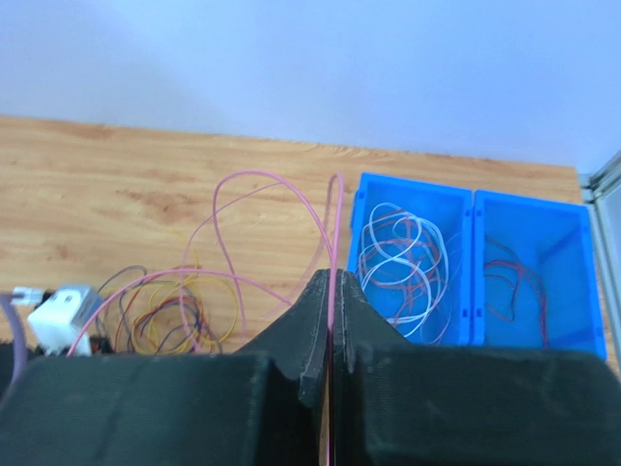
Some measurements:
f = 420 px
Estimate the camera's range to the blue bins located at (x=477, y=263). [cm]

50.7 centimeters

Estimate the camera's range to the surface at (x=186, y=99). [cm]

66.2 centimeters

Estimate the camera's range to the surface at (x=456, y=85). [cm]

57.0 centimeters

Estimate the camera's range to the surface at (x=104, y=210). [cm]

66.7 centimeters

Estimate the camera's range to the surface at (x=2, y=101). [cm]

71.5 centimeters

Estimate the camera's range to the surface at (x=89, y=368). [cm]

3.5 centimeters

Given 40 centimeters, is the surface at (x=456, y=237) nearer the camera than that? Reply YES or NO.

NO

Work out how far the surface at (x=315, y=51) is from the camera's viewpoint. [cm]

54.9 centimeters

